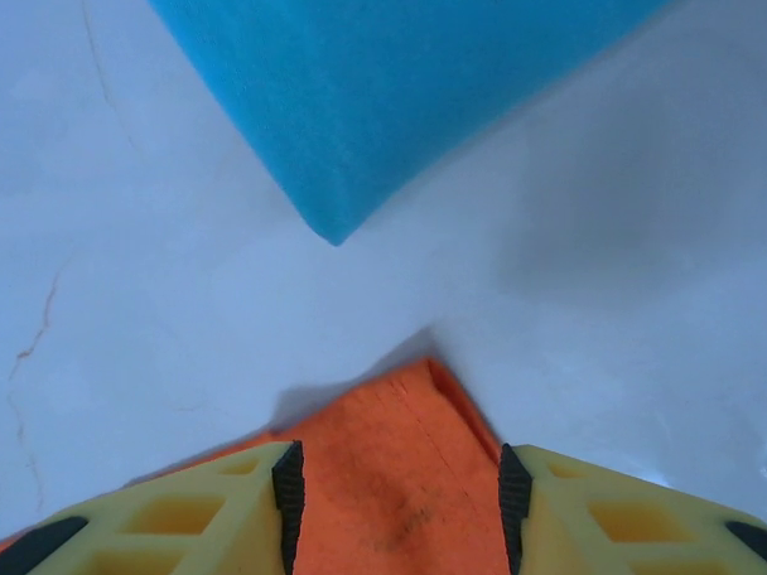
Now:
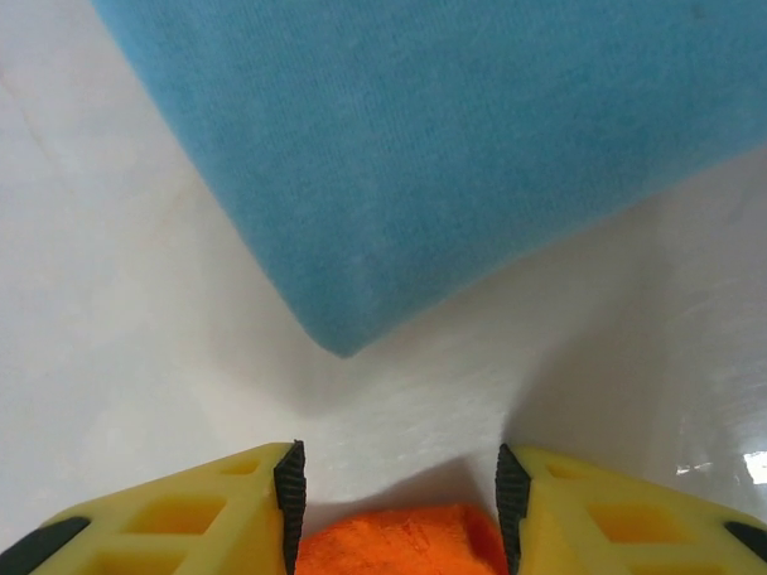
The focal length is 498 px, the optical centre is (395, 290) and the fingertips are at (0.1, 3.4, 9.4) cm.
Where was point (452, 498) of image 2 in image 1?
[422, 352]
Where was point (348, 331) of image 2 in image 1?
[337, 223]
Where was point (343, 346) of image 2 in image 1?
[334, 235]
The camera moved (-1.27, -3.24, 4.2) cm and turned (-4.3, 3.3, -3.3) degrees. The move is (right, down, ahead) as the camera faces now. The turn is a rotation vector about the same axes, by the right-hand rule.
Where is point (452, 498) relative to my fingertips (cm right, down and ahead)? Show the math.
In image 1: (422, 352)
Lens distortion: small
With the camera's turn undone = (422, 352) rotated by (4.3, -3.3, 3.3) degrees = (391, 315)
Shift in y = 315 - 498 = -183 px
Pixels from centre = 315 - 290 = 25 px
Depth = (focal length · move down - pixels from centre · move ahead) / shift = (498 · (-3.24) - 25 · 4.2) / (-183) = (-1613.52 - 105) / (-183) = -1718.52 / (-183) = 9.4 cm
Right of the camera = (x - centre x) · depth / focal length = (452 - 395) · 9.4 / 498 = 1.1 cm
Down from the camera = (y - centre y) · depth / focal length = (498 - 290) · 9.4 / 498 = 3.9 cm
Offset = (right, down, depth) - fingertips = (1.1, 3.9, 9.4) - (0.1, 3.4, 9.4) = (1.0, 0.5, 0.0) cm
Between the fingers? yes
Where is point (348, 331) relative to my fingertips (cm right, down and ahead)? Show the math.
In image 1: (337, 223)
Lens distortion: small
With the camera's turn undone = (337, 223) rotated by (4.3, -3.3, 3.3) degrees = (312, 180)
Shift in y = 180 - 331 = -151 px
Pixels from centre = 180 - 290 = -110 px
Depth = (focal length · move down - pixels from centre · move ahead) / shift = (498 · (-3.24) - (-110) · 4.2) / (-151) = (-1613.52 - (-462)) / (-151) = -1151.52 / (-151) = 7.6 cm
Right of the camera = (x - centre x) · depth / focal length = (348 - 395) · 7.6 / 498 = -0.7 cm
Down from the camera = (y - centre y) · depth / focal length = (331 - 290) · 7.6 / 498 = 0.6 cm
Offset = (right, down, depth) - fingertips = (-0.7, 0.6, 7.6) - (0.1, 3.4, 9.4) = (-0.8, -2.8, -1.8) cm
Between the fingers? no
